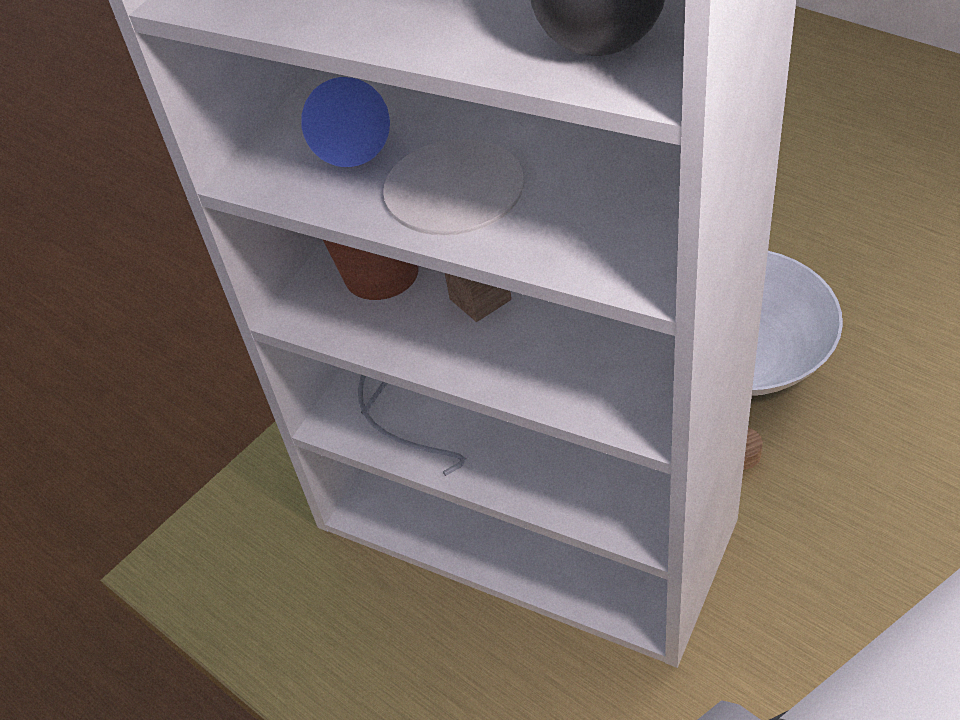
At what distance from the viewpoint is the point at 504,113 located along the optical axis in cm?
75.4

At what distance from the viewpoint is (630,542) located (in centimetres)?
82.6

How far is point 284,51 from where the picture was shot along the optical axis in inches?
23.51

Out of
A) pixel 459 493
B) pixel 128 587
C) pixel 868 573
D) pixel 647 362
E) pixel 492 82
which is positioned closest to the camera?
pixel 492 82

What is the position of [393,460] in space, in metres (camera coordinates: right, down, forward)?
(-0.070, 0.081, 0.901)

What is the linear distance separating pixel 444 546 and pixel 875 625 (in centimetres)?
36.9

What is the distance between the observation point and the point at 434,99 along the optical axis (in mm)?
773

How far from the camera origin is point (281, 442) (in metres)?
1.110

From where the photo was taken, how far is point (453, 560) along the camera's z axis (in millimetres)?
986

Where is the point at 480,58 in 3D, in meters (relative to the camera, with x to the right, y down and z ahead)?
(0.000, -0.153, 0.567)

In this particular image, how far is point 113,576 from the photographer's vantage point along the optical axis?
1027 millimetres

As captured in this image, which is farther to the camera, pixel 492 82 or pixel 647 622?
pixel 647 622

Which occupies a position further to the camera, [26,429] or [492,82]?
[26,429]

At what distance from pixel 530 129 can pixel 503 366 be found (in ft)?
0.535

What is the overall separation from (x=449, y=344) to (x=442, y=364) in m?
0.019

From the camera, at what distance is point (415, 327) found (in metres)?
0.813

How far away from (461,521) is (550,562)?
0.092m

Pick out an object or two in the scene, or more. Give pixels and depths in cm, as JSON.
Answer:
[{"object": "ball", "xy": [345, 122], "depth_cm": 69.1}]
